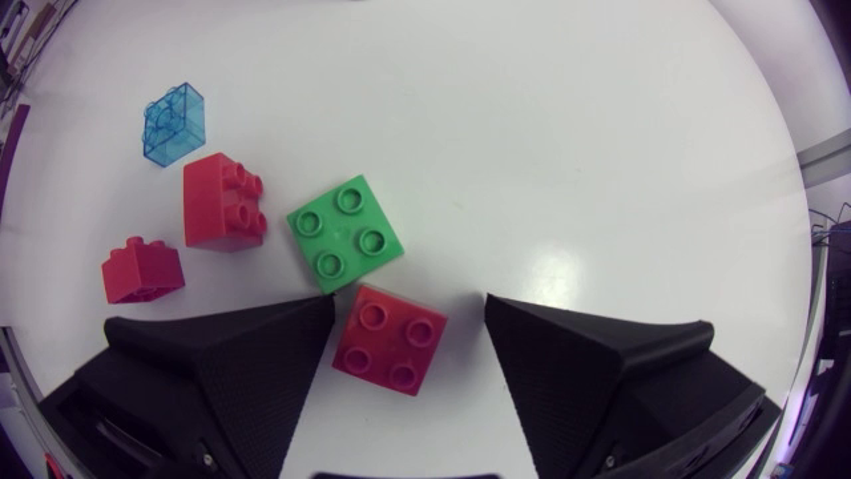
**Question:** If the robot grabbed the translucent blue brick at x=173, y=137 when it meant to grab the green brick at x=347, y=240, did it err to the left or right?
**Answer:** Left

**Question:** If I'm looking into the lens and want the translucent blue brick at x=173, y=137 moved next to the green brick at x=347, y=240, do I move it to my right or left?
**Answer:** Left

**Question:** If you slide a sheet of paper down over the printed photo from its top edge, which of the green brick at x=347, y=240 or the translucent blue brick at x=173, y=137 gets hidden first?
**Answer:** The translucent blue brick

